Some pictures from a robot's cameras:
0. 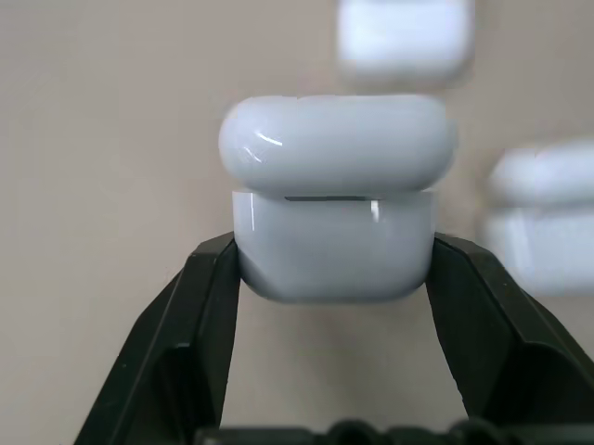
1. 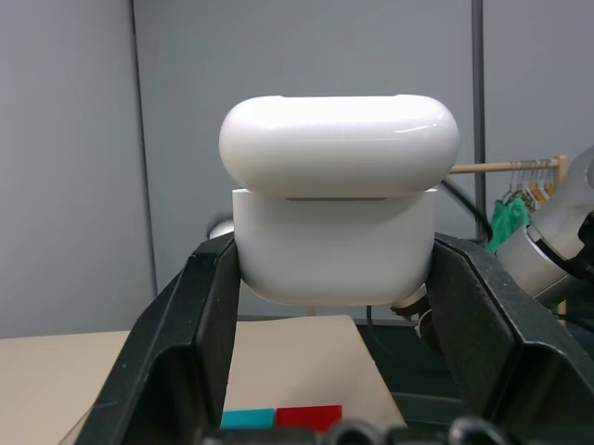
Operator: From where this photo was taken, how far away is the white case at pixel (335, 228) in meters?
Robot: 0.086
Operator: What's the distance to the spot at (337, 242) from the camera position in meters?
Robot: 0.087
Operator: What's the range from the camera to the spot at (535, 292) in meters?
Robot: 0.280
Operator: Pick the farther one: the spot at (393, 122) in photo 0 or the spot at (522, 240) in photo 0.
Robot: spot at (522, 240) in photo 0
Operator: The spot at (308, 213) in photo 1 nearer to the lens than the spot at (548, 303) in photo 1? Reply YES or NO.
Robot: YES.
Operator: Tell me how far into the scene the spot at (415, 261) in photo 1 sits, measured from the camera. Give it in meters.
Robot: 0.087
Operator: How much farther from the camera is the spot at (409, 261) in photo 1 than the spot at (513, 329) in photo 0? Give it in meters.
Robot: 0.026
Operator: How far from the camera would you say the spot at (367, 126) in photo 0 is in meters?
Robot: 0.068
